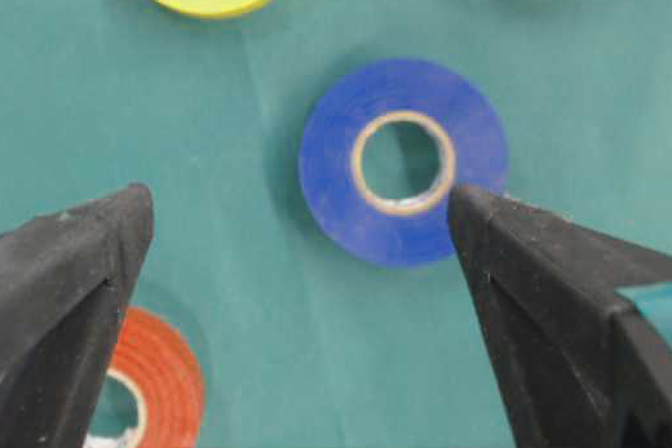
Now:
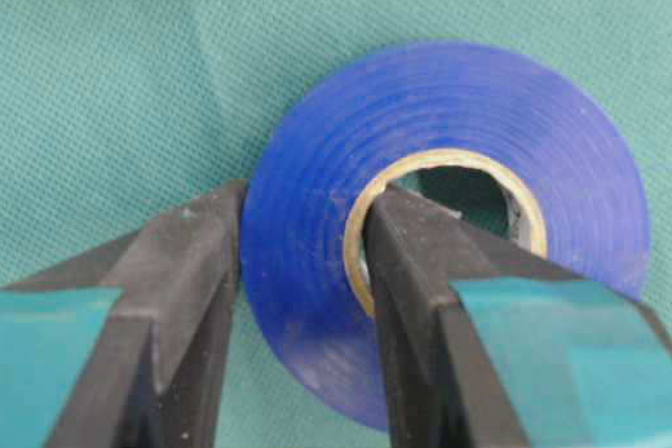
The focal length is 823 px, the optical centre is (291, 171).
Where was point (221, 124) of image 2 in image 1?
[262, 119]
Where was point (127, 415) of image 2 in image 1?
on the gripper
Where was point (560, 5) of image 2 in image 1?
[440, 55]
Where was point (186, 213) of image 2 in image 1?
moved
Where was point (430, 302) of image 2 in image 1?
on the gripper
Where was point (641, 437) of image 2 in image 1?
on the gripper
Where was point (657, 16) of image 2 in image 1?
[492, 60]
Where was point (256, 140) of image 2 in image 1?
[280, 127]
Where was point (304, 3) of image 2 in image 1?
[305, 55]
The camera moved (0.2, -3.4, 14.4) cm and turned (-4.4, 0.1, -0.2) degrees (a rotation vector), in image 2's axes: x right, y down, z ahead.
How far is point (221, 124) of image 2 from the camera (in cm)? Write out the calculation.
Match in image 1: (262, 119)
Lens distortion: small
Without the rotation = (262, 119) rotated by (4.4, -0.1, 0.2) degrees = (261, 55)
Shift in y = 55 - 124 = -69 px
Pixels from centre = 55 - 171 = -116 px
Depth = (focal length * move down - pixels from centre * move ahead) / shift = (823 * (-3.4) - (-116) * 14.4) / (-69) = (-2798.2 - (-1670.4)) / (-69) = -1127.8 / (-69) = 16.3 cm
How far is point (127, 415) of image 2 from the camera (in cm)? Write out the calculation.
Match in image 1: it moves with the camera, so can't triangulate
Estimated depth ~ 7.7 cm
